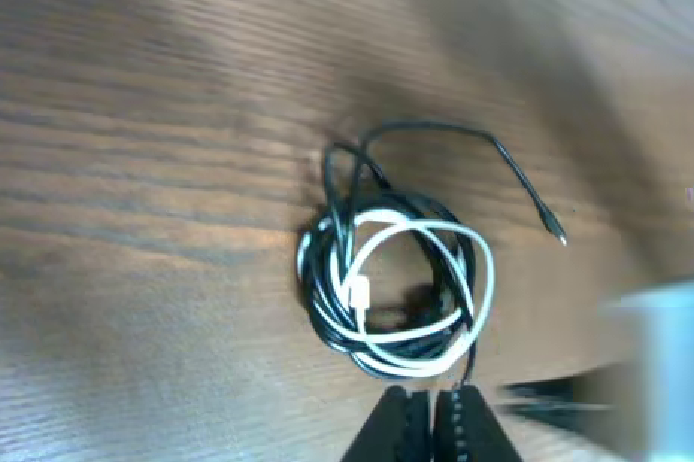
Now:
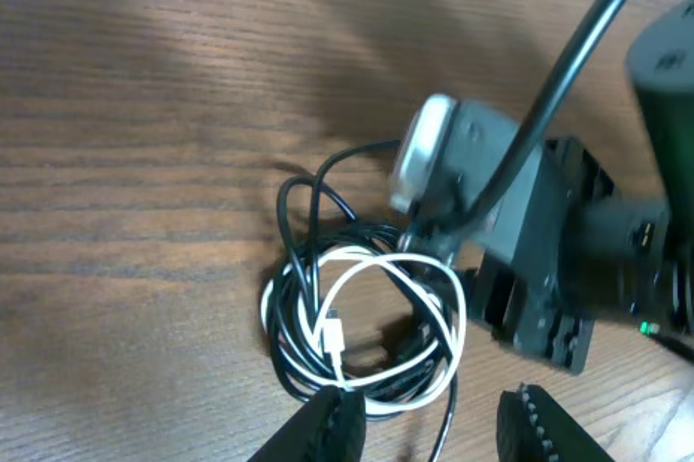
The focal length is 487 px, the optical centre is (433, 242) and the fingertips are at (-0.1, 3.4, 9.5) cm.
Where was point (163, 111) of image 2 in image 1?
[206, 93]
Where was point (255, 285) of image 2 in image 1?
[271, 274]
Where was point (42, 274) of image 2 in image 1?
[70, 237]
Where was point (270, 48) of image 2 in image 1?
[309, 44]
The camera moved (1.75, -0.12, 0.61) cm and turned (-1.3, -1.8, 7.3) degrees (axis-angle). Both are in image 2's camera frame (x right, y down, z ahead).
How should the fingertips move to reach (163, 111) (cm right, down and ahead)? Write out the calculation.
Same point in image 1: (206, 93)
Lens distortion: small
With the camera's turn undone = (206, 93) rotated by (1.3, 1.8, -7.3) degrees = (205, 112)
Parallax in x = 205 - 163 = 42 px
Pixels from centre = 205 - 433 = -228 px
Depth = (focal length * move right - pixels from centre * move ahead) / parallax = (487 * 1.75 - (-228) * 0.61) / 42 = (852.25 - (-139.08)) / 42 = 991.33 / 42 = 23.6 cm
Right of the camera = (x - centre x) * depth / focal length = (163 - 433) * 23.6 / 487 = -13.1 cm
Down from the camera = (y - centre y) * depth / focal length = (111 - 242) * 23.6 / 487 = -6.3 cm
Offset = (right, down, depth) - fingertips = (-13.1, -6.3, 23.6) - (-0.1, 3.4, 9.5) = (-13.0, -9.7, 14.1) cm
Is that point where the fingertips would close? no
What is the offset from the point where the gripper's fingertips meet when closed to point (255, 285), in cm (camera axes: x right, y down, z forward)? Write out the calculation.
Same point in image 1: (271, 274)
Lens distortion: small
With the camera's turn undone = (271, 274) rotated by (1.3, 1.8, -7.3) degrees = (293, 282)
Parallax in x = 293 - 255 = 38 px
Pixels from centre = 293 - 433 = -140 px
Depth = (focal length * move right - pixels from centre * move ahead) / parallax = (487 * 1.75 - (-140) * 0.61) / 38 = (852.25 - (-85.4)) / 38 = 937.65 / 38 = 24.7 cm
Right of the camera = (x - centre x) * depth / focal length = (255 - 433) * 24.7 / 487 = -9.0 cm
Down from the camera = (y - centre y) * depth / focal length = (285 - 242) * 24.7 / 487 = 2.2 cm
Offset = (right, down, depth) - fingertips = (-9.0, 2.2, 24.7) - (-0.1, 3.4, 9.5) = (-8.9, -1.2, 15.2) cm
Is that point where the fingertips would close? no
